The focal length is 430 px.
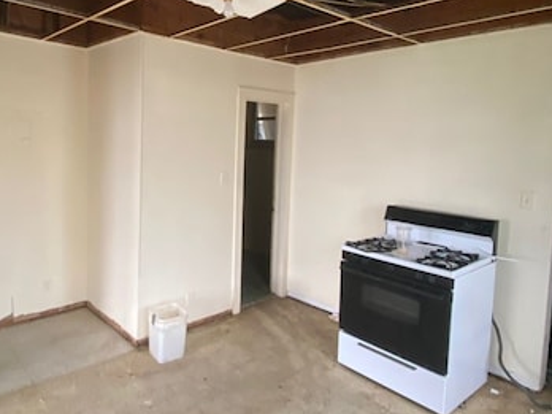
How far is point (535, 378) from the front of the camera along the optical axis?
10.5 ft

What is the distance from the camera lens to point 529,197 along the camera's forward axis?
3.09 meters

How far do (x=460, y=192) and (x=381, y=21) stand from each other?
1.38 m

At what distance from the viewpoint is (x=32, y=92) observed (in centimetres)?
324

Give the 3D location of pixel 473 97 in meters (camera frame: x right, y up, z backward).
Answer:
(1.38, 0.80, -3.24)

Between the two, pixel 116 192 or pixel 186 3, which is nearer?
pixel 186 3

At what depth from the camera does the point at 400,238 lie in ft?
11.7

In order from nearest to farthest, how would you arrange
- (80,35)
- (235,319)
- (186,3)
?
(186,3) < (80,35) < (235,319)

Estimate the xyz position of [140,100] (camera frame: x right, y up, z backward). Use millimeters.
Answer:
(-1005, 786, -2964)

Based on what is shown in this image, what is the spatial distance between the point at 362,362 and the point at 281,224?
1617 mm

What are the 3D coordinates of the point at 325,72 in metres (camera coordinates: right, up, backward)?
(0.44, 1.28, -4.01)

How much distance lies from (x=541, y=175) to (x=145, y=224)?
106 inches

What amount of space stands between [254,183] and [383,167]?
7.75ft

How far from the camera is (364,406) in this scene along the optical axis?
2.86m

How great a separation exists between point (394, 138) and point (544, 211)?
113 cm

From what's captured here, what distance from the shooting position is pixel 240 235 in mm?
3918

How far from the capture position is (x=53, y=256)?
358 centimetres

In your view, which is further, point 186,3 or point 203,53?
point 203,53

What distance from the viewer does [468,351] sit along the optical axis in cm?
297

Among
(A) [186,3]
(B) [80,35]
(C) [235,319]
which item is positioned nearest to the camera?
(A) [186,3]

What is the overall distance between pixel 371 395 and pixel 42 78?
136 inches

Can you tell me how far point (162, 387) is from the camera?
2.81 meters
